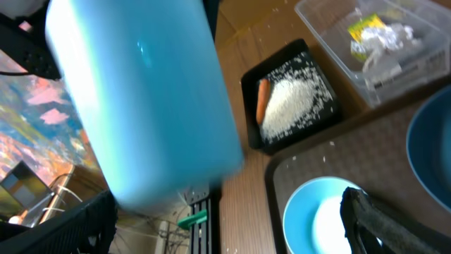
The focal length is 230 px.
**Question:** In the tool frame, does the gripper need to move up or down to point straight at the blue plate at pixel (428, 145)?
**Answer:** Down

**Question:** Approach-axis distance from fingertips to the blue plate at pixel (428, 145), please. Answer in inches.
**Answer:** 6.9 in

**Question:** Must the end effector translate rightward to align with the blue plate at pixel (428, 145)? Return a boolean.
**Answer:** True

